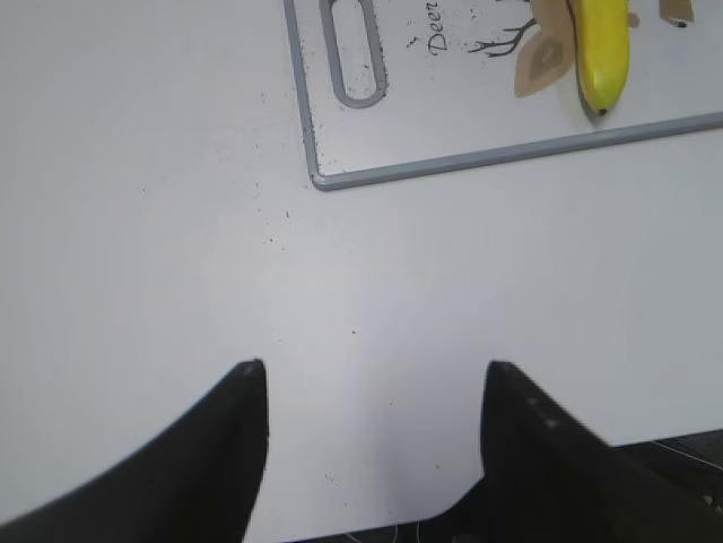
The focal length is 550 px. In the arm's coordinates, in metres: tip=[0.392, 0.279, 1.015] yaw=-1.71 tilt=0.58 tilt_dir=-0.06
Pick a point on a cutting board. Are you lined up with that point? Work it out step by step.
Cutting board: pixel (415, 87)
Going straight down, the gripper lands at: (387, 388)
Offset right in the picture ≈ 0.021 m
Offset up in the picture ≈ 0.219 m
Picture right, in the arm's axes = (cos(yaw), sin(yaw)) = (cos(-1.71), sin(-1.71)) = (-0.139, -0.990)
Picture up, in the arm's axes = (-sin(yaw), cos(yaw)) = (0.990, -0.139)
Move = offset right × picture right + offset up × picture up = 0.021 × (-0.139, -0.990) + 0.219 × (0.990, -0.139) = (0.214, -0.051) m
Goal = tip + move = (0.392, 0.279) + (0.214, -0.051) = (0.606, 0.228) m
Distance to move = √(0.214² + (-0.051)²) = 0.220 m
Lined up (within 0.02 m)? 0.220 ≥ 0.02, so no
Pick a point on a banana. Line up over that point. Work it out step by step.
Banana: pixel (601, 19)
Going straight down, the gripper lands at: (387, 388)
Offset right in the picture ≈ 0.146 m
Offset up in the picture ≈ 0.248 m
Picture right, in the arm's axes = (cos(yaw), sin(yaw)) = (cos(-1.71), sin(-1.71)) = (-0.139, -0.990)
Picture up, in the arm's axes = (-sin(yaw), cos(yaw)) = (0.990, -0.139)
Move = offset right × picture right + offset up × picture up = 0.146 × (-0.139, -0.990) + 0.248 × (0.990, -0.139) = (0.225, -0.179) m
Goal = tip + move = (0.392, 0.279) + (0.225, -0.179) = (0.617, 0.100) m
Distance to move = √(0.225² + (-0.179)²) = 0.288 m
Lined up before the move (within 0.02 m)? 0.288 ≥ 0.02, so no
